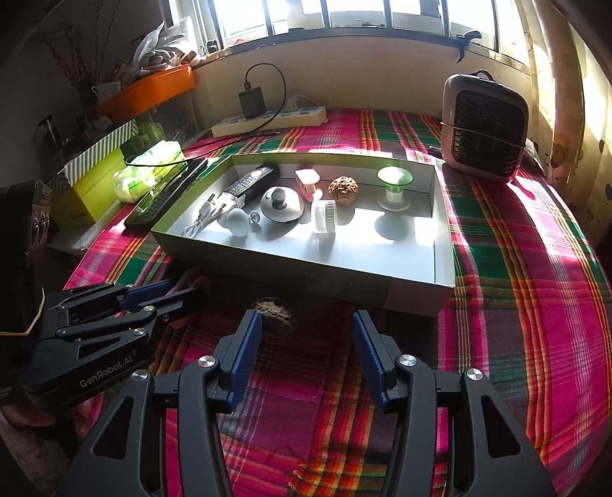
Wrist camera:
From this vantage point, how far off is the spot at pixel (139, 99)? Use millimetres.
333 millimetres.
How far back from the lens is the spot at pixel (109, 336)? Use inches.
3.3 inches.
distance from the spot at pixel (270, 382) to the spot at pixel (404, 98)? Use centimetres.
59.4 centimetres.
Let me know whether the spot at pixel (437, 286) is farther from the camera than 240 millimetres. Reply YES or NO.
NO.
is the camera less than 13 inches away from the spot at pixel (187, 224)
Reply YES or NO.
YES.
